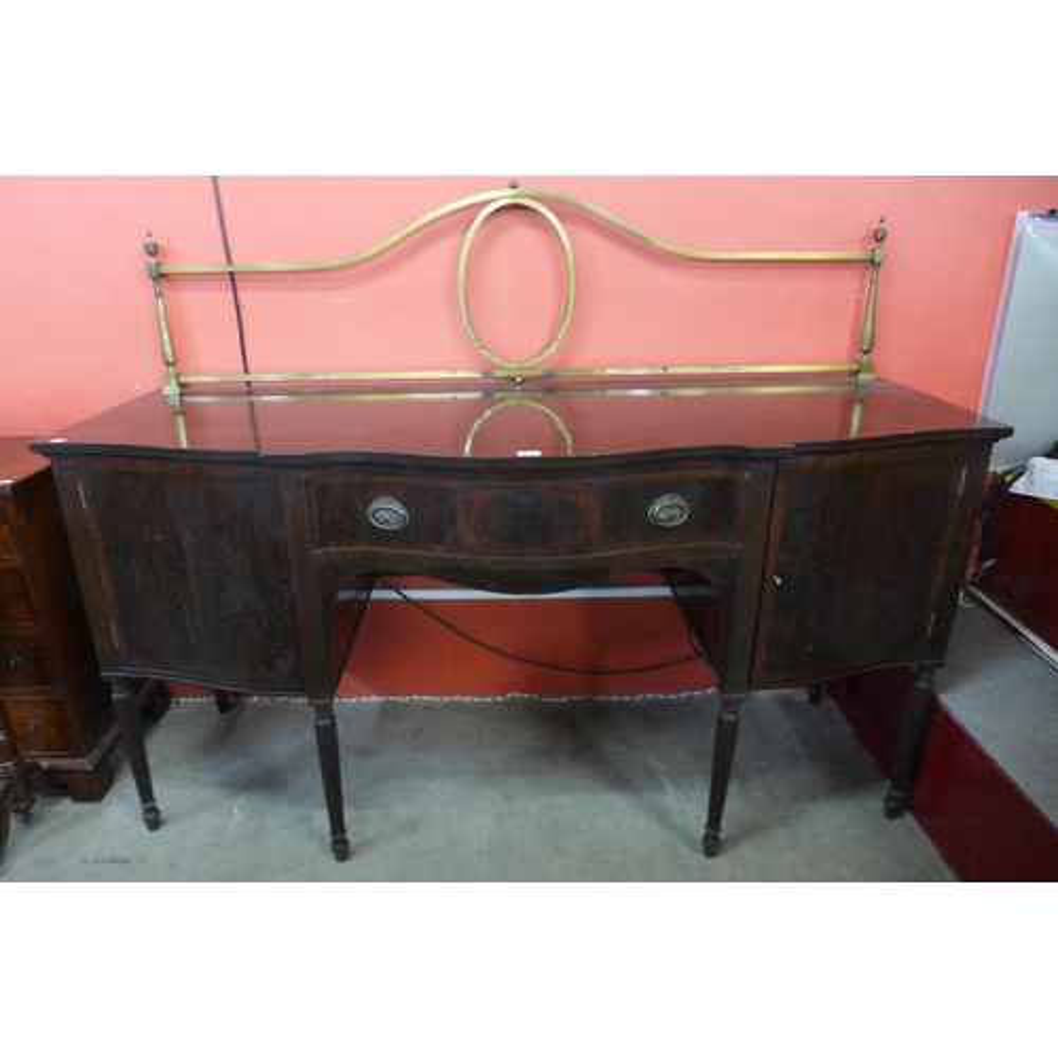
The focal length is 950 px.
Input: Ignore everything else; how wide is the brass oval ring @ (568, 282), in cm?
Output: 25.9 centimetres
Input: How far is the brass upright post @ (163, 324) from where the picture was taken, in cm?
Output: 209.6 centimetres
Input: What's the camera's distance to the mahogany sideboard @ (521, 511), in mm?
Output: 1644 millimetres
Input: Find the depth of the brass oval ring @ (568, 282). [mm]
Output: 2101 millimetres
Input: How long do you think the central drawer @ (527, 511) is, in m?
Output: 0.749 metres
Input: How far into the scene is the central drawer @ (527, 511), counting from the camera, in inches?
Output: 64.7 inches
